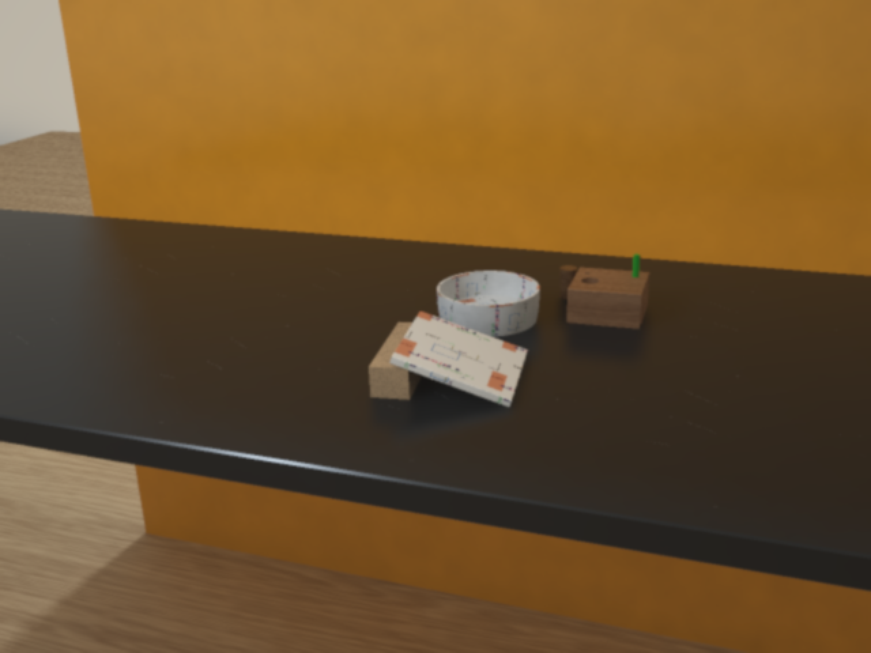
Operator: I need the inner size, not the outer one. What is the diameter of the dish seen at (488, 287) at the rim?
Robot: 10.8 centimeters.
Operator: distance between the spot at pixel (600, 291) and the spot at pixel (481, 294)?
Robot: 15.4 centimeters.
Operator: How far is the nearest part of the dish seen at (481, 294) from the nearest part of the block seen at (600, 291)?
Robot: 3.1 centimeters.
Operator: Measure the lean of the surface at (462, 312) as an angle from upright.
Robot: 2°.
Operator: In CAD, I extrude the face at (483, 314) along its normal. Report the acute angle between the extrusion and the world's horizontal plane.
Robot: 2°.
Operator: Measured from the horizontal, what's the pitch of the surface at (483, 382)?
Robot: 17°.
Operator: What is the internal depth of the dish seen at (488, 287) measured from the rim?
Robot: 2.8 centimeters.
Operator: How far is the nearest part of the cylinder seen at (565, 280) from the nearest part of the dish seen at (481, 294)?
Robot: 4.9 centimeters.
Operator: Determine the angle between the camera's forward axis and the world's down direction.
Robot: 68°.
